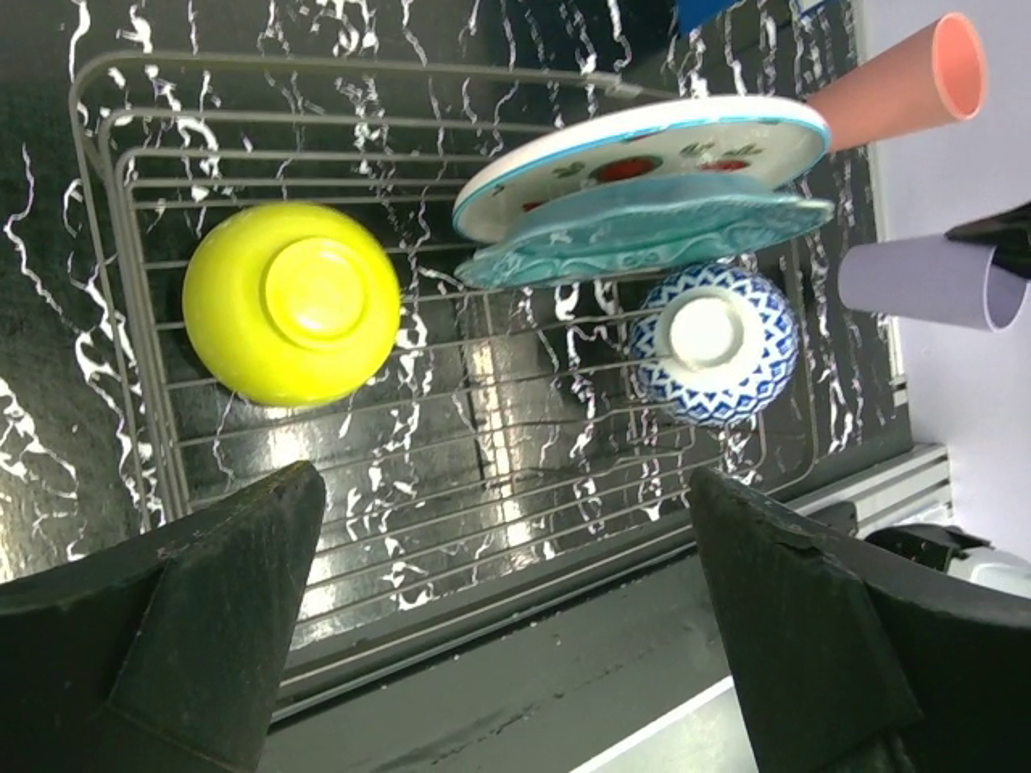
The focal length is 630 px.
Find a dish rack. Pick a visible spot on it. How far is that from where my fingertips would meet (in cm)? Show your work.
Where the fingertips would meet: at (509, 474), depth ≈ 14.9 cm
Dish rack: at (503, 467), depth ≈ 44.0 cm
Forward = object depth - fingertip depth = 44.0 - 14.9 = 29.1 cm
Right of the fingertips ≈ -0.8 cm
Down from the fingertips ≈ 3.3 cm
Straight-line distance = √(forward² + right² + down²) = √(29.1² + (-0.8)² + 3.3²) = 29.3 cm
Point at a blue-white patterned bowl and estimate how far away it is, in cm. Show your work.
Pixel: (717, 345)
Edge pixels: (638, 320), (791, 371)
Span in pixels = √((791 - 638)² + (371 - 320)²) = 161 px
Real span ≈ 10.6 cm
Depth = focal length · real span / span in pixels = 630 · 10.6 / 161 = 41.5 cm
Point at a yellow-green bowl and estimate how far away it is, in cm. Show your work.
Pixel: (292, 293)
Edge pixels: (184, 305), (400, 305)
Span in pixels = 400 - 184 = 216 px
Real span ≈ 10.3 cm
Depth = focal length · real span / span in pixels = 630 · 10.3 / 216 = 30.0 cm
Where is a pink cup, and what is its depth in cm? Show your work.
Pixel: (928, 81)
Edge pixels: (884, 51), (923, 129)
Span in pixels = √((923 - 884)² + (129 - 51)²) = 87 px
Real span ≈ 7.6 cm
Depth = focal length · real span / span in pixels = 630 · 7.6 / 87 = 55.0 cm
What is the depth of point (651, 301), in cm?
42.9
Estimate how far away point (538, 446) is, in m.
0.455
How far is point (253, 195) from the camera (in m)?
0.355
